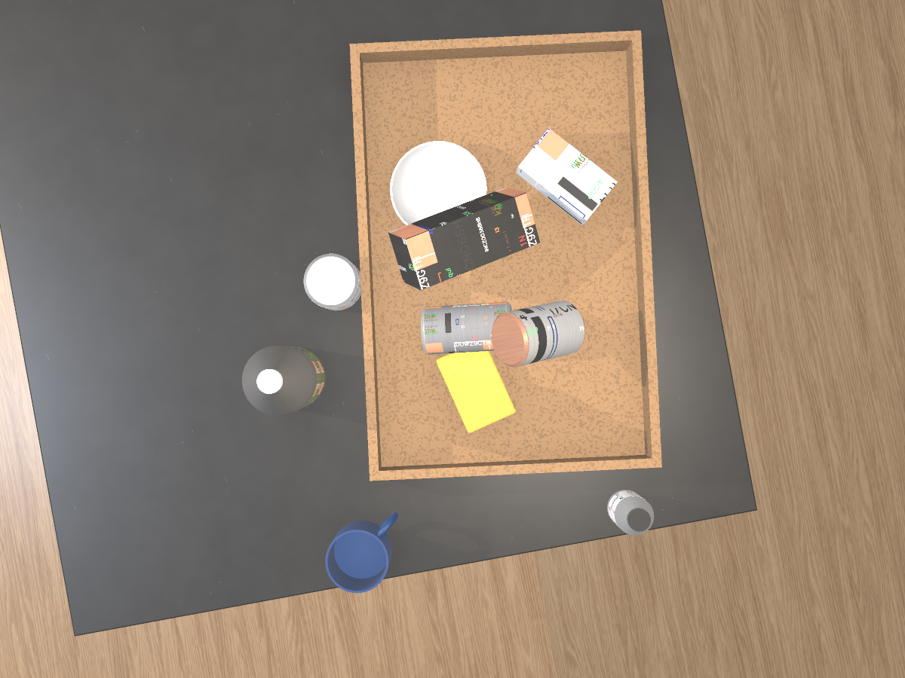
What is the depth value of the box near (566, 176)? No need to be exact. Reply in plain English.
Around 2.0 m.

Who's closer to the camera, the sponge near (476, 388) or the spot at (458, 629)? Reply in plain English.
That would be the sponge near (476, 388).

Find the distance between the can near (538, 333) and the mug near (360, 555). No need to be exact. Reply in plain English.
The distance is about 0.4 m.

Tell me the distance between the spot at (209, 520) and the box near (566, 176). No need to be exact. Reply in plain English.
Roughly 0.7 m.

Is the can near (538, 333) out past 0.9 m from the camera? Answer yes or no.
Yes.

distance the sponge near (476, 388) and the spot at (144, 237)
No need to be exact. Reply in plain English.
0.5 m

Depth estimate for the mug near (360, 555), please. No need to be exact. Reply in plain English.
About 2.1 m from the camera.

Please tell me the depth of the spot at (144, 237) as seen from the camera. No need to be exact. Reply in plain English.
It's about 2.1 m away.

